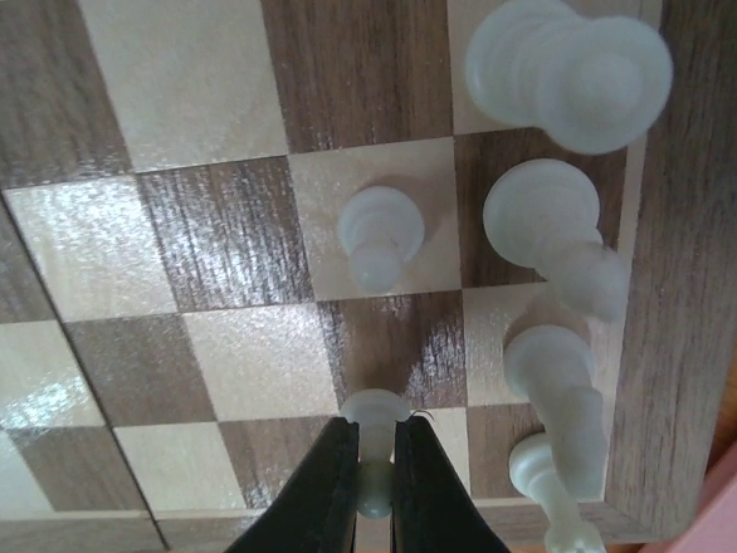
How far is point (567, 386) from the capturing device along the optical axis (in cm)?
8.8

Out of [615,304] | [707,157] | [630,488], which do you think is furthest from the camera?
[630,488]

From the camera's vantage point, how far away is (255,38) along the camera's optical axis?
8.1 cm

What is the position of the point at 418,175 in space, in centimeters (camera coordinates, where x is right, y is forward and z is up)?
(0.9, 8.9, 1.8)

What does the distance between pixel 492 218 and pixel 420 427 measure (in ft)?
0.12

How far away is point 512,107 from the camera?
72mm

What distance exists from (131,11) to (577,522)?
4.89 inches

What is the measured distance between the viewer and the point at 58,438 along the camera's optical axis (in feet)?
0.41

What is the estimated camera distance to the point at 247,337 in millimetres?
108

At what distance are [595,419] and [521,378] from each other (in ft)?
0.07

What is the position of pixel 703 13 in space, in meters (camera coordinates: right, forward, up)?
(0.052, 0.075, 0.041)

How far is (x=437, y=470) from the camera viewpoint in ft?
0.22

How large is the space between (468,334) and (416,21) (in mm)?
61

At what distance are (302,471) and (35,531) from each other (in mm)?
126

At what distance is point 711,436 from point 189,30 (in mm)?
137

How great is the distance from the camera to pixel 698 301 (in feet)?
0.32

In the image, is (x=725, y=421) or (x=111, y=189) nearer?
(x=111, y=189)

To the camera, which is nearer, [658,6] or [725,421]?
[658,6]

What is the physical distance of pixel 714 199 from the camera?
0.287 feet

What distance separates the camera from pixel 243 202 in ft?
0.31

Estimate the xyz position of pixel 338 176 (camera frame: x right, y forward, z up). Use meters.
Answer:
(-0.005, 0.090, 0.018)

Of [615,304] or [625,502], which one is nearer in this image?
[615,304]

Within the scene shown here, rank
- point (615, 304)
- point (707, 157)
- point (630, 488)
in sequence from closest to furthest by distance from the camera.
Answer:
point (615, 304)
point (707, 157)
point (630, 488)
